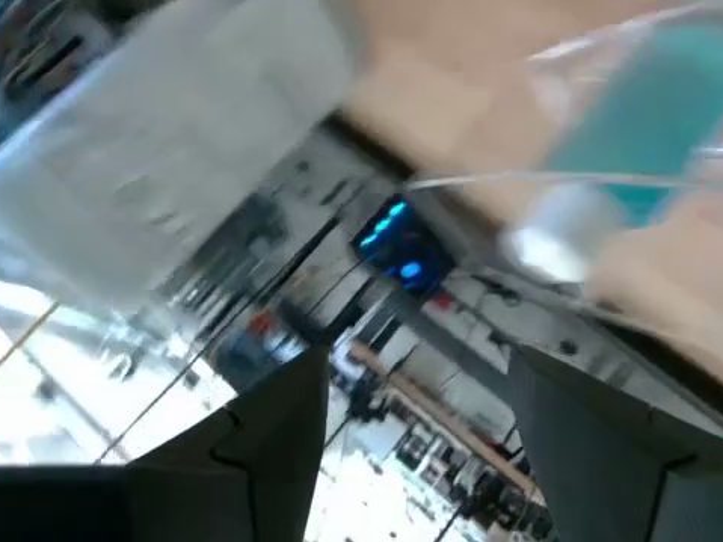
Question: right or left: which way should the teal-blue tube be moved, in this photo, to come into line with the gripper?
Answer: left

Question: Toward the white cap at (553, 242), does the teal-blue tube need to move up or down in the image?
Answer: down

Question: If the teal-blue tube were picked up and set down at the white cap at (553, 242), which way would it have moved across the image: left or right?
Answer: left

